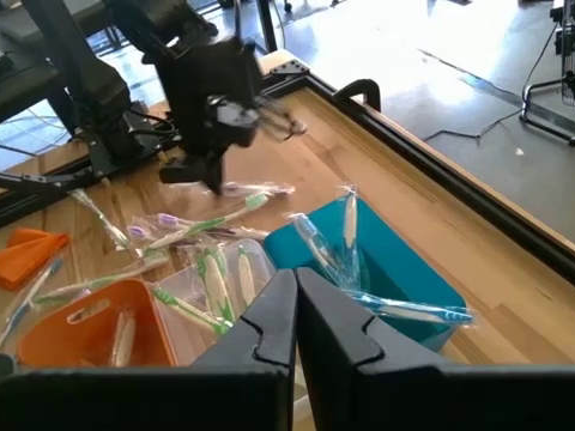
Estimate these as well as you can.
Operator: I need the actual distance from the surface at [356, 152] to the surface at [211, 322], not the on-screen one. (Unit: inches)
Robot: 14.1 in
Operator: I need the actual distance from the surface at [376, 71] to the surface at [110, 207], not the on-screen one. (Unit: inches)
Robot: 83.4 in
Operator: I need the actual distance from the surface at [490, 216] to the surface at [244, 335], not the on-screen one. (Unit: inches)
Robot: 18.9 in
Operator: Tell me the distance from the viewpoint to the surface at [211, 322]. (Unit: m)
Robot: 0.369 m
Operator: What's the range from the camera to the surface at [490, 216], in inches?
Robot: 18.8 in
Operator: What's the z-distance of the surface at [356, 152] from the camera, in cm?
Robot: 60.6 cm
